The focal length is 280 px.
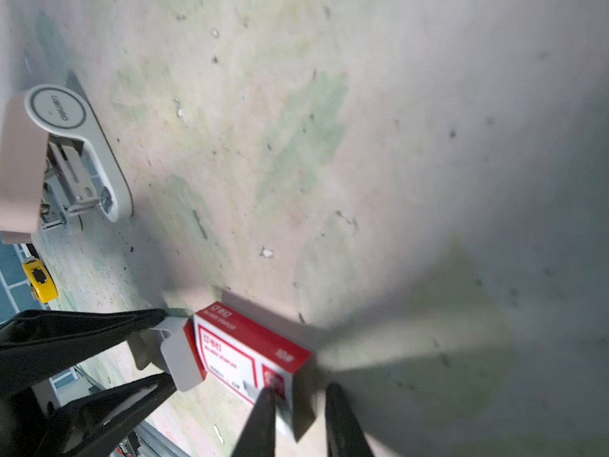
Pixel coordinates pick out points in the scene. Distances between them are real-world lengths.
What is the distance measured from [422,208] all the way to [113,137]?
15.0 centimetres

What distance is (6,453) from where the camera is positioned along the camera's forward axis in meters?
0.115

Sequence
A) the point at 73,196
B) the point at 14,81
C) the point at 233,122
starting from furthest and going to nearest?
the point at 14,81, the point at 73,196, the point at 233,122

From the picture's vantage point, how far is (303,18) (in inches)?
2.52

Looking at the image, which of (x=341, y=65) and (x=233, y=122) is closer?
(x=341, y=65)

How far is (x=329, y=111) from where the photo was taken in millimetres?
66

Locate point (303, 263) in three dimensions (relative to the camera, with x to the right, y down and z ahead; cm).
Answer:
(0.0, 1.0, 8.5)

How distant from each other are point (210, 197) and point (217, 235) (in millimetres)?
14

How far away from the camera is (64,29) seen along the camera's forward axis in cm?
14.0

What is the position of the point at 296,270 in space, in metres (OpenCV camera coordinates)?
(-0.002, 0.013, 0.087)

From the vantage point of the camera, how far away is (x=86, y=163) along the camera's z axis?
0.146 m

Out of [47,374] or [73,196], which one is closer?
[47,374]

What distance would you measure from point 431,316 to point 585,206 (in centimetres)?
3.3

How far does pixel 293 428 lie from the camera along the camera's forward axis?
9.1 centimetres

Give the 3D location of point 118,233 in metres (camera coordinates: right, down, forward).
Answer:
(-0.119, 0.004, 0.178)

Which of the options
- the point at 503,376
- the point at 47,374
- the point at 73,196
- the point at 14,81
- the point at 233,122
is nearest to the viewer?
the point at 503,376

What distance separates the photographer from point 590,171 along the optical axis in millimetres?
44

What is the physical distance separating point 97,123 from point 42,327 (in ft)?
0.326

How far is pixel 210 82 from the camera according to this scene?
0.287ft

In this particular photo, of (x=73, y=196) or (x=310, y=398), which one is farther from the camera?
(x=73, y=196)

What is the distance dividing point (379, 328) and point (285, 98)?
0.200 ft

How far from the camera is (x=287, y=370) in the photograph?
0.282 ft

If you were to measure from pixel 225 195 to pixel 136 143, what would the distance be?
6.4cm
